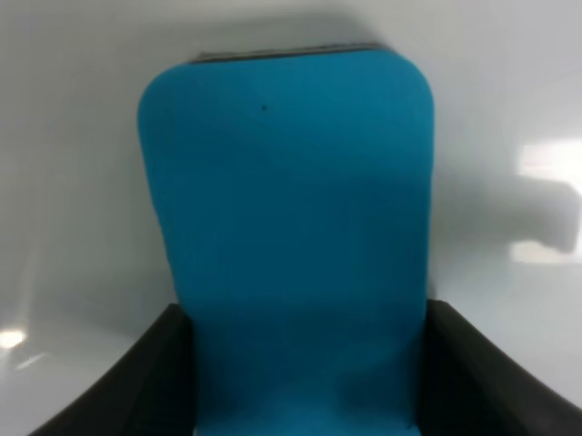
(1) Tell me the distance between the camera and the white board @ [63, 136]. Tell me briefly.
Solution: Somewhere near 4.6 inches.
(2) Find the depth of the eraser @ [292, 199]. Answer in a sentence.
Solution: The eraser @ [292, 199] sits about 4.3 inches away.
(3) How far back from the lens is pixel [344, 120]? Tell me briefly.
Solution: 4.1 inches.
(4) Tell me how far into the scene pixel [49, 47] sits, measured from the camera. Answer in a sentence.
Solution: The depth is 4.4 inches.
